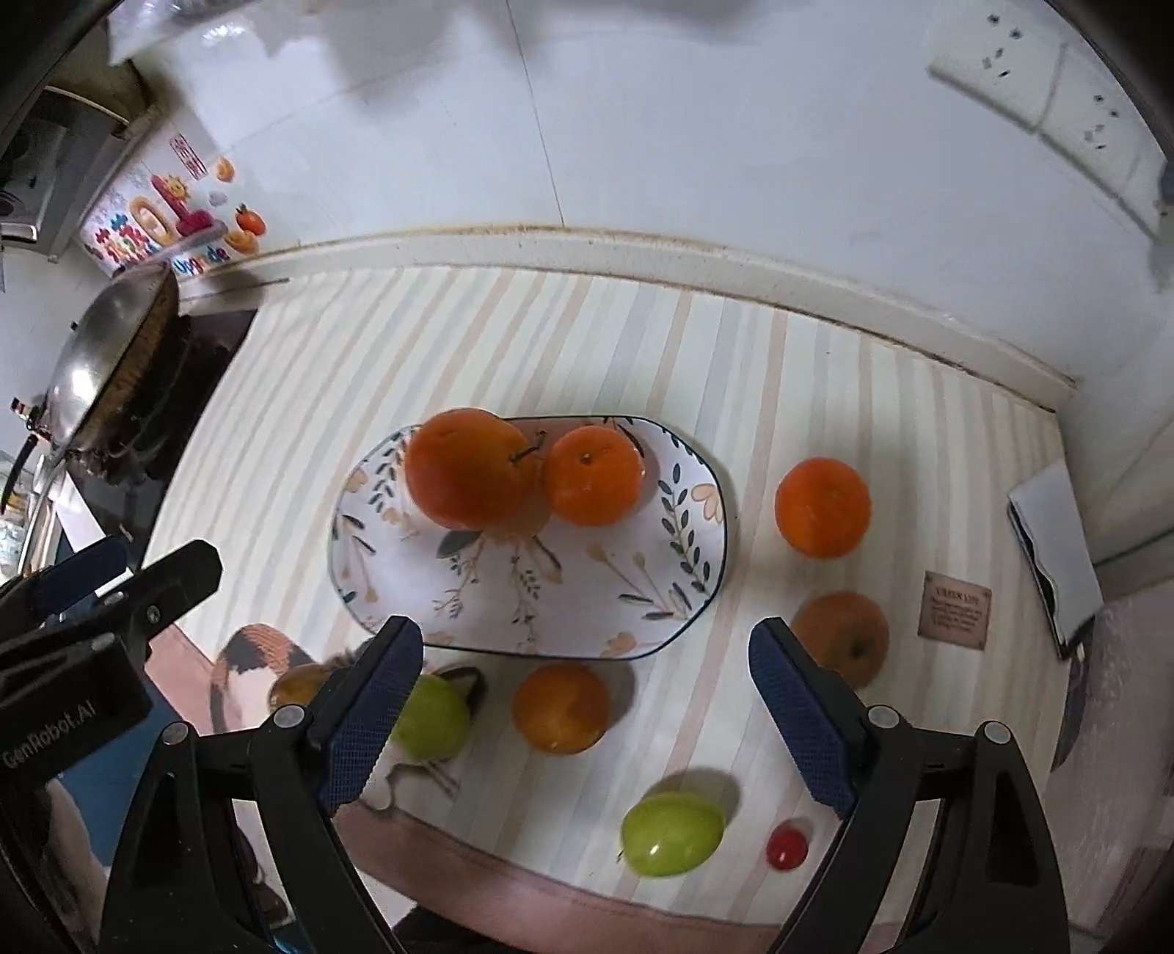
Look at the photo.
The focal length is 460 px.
[INFO] nearest pick (the oval plate, the orange-brown fruit): orange-brown fruit
[INFO] true width of the smaller orange (cm): 6.0
[INFO] spatial distance the oval plate located at (683, 588) to the brownish apple located at (844, 635) (cm): 10.1
[INFO] the small card located at (954, 610) distance from the orange-brown fruit located at (560, 709) (cm): 28.5
